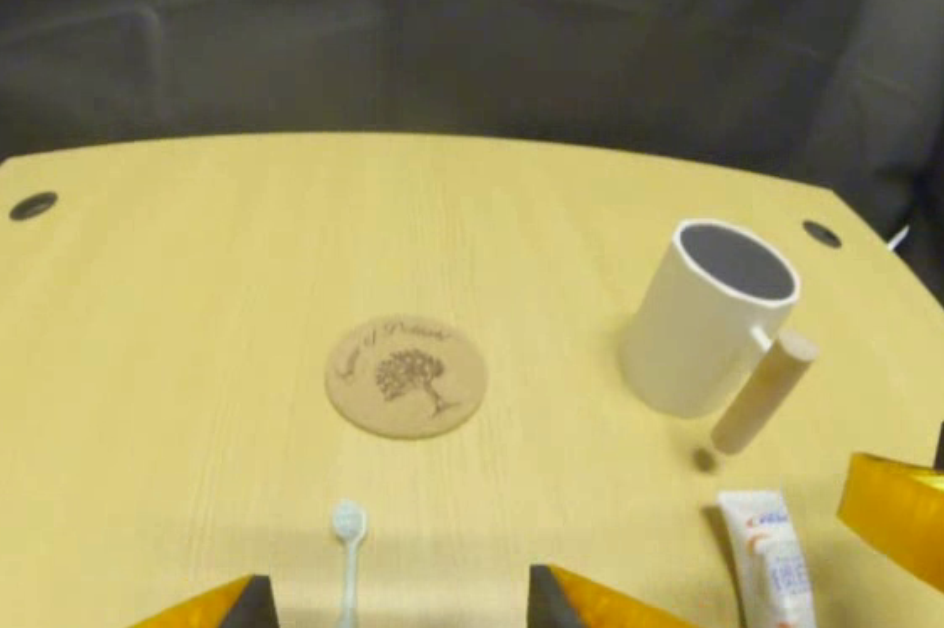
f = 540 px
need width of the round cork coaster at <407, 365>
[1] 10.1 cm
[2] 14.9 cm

1

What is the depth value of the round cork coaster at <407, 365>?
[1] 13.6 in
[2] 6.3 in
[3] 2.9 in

1

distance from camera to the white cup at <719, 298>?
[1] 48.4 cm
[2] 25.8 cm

2

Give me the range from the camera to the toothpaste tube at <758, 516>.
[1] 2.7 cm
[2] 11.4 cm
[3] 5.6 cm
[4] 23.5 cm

4

